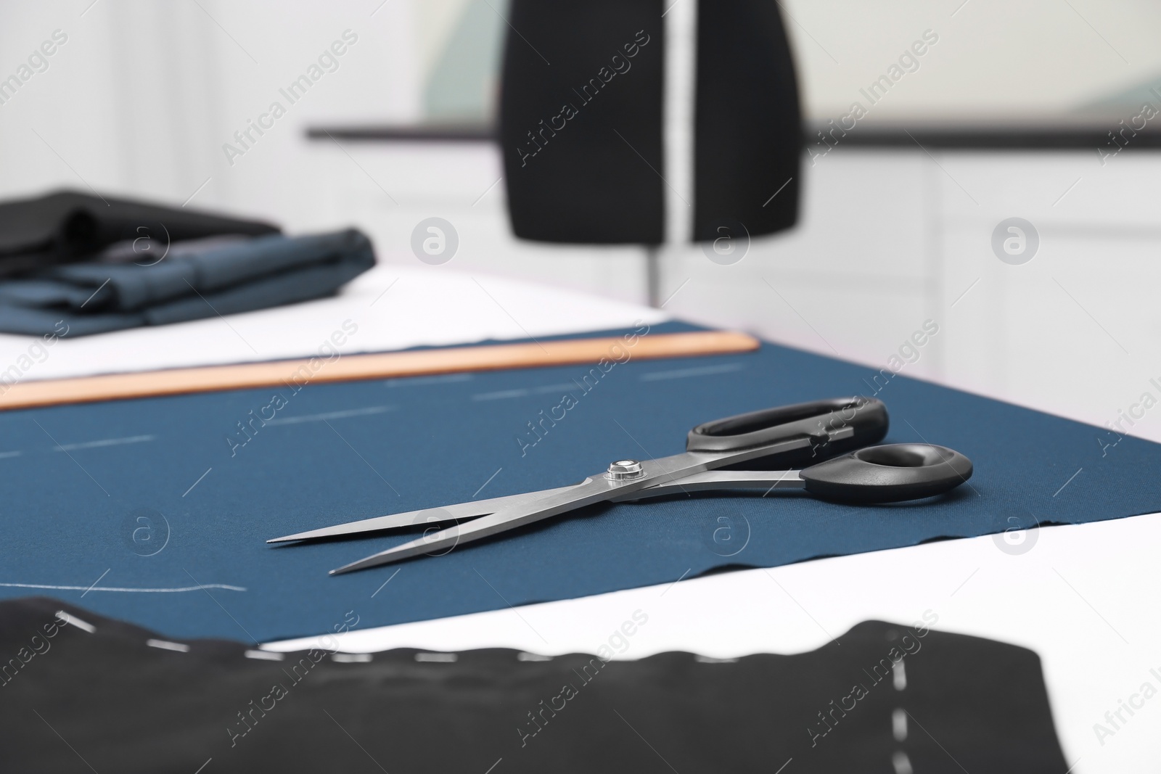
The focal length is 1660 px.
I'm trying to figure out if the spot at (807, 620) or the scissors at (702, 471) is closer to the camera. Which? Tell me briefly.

The spot at (807, 620) is nearer the lens.

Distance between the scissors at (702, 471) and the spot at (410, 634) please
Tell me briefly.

approx 0.130 m

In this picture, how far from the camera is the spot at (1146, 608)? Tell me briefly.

0.458 m or so.

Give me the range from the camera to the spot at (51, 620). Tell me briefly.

That's 0.446 m.

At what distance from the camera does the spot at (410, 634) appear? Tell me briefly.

0.452 m from the camera.

